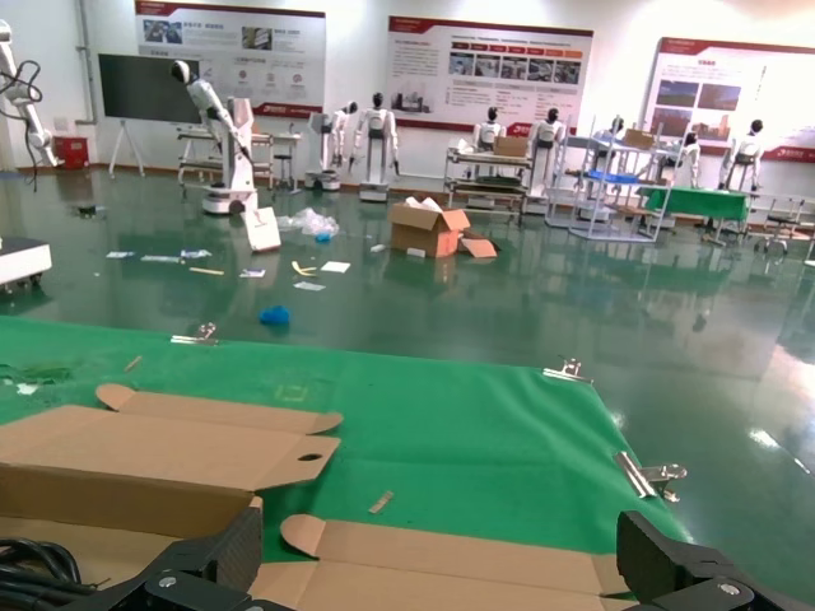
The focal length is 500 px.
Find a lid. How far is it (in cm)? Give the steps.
Position in the image: (122, 400)
Edge pixels: (97, 395), (335, 426)
Apparent size = √((335 − 97)² + (426 − 395)²) = 240 px
True size ≈ 29.6 cm
Distance = focal length × true size ÷ apparent size = 500 × 29.6 ÷ 240 = 61.7 cm
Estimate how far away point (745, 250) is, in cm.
559.0
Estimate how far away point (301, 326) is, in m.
2.818
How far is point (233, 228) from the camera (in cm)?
470.8
